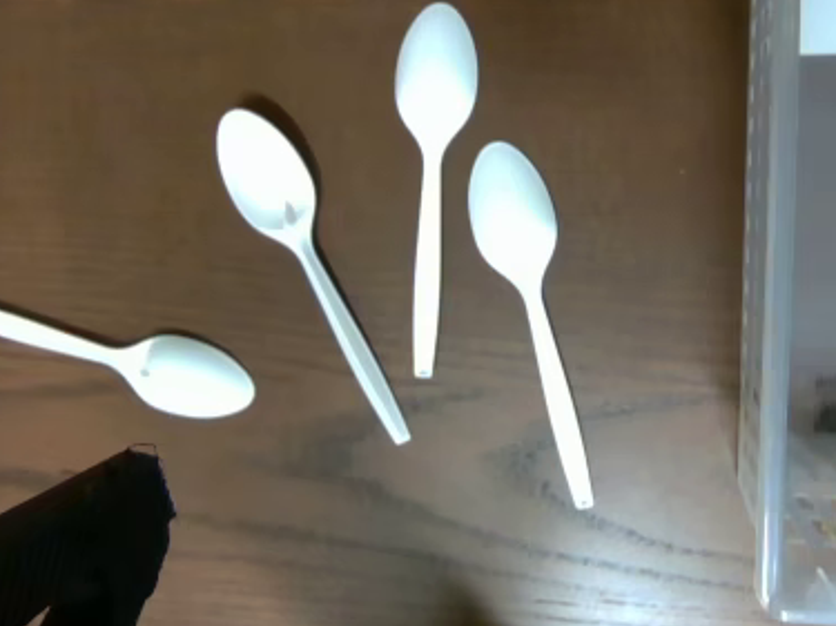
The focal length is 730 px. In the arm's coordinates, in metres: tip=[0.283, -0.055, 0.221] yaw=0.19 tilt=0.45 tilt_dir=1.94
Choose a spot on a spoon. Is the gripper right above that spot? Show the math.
Spoon: pixel (509, 201)
Spot straight below the gripper: (537, 303)
Gap right in the picture ≈ -0.013 m
Gap up in the picture ≈ 0.045 m
Picture right, in the arm's axes = (cos(yaw), sin(yaw)) = (cos(0.19), sin(0.19)) = (0.982, 0.189)
Picture up, in the arm's axes = (-sin(yaw), cos(yaw)) = (-0.189, 0.982)
Move = gap right × picture right + gap up × picture up = -0.013 × (0.982, 0.189) + 0.045 × (-0.189, 0.982) = (-0.021, 0.042) m
New position = tip + move = (0.283, -0.055) + (-0.021, 0.042) = (0.262, -0.013) m
Length of the move = √((-0.021)² + 0.042²) = 0.047 m
Lined up (within 0.02 m)? 0.047 ≥ 0.02, so no
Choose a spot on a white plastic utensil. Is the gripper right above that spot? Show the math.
White plastic utensil: pixel (261, 165)
Spot straight below the gripper: (537, 303)
Gap right in the picture ≈ -0.124 m
Gap up in the picture ≈ 0.060 m
Picture right, in the arm's axes = (cos(yaw), sin(yaw)) = (cos(0.19), sin(0.19)) = (0.982, 0.189)
Picture up, in the arm's axes = (-sin(yaw), cos(yaw)) = (-0.189, 0.982)
Move = gap right × picture right + gap up × picture up = -0.124 × (0.982, 0.189) + 0.060 × (-0.189, 0.982) = (-0.133, 0.035) m
New position = tip + move = (0.283, -0.055) + (-0.133, 0.035) = (0.150, -0.020) m
Length of the move = √((-0.133)² + 0.035²) = 0.138 m
Lined up (within 0.02 m)? 0.138 ≥ 0.02, so no
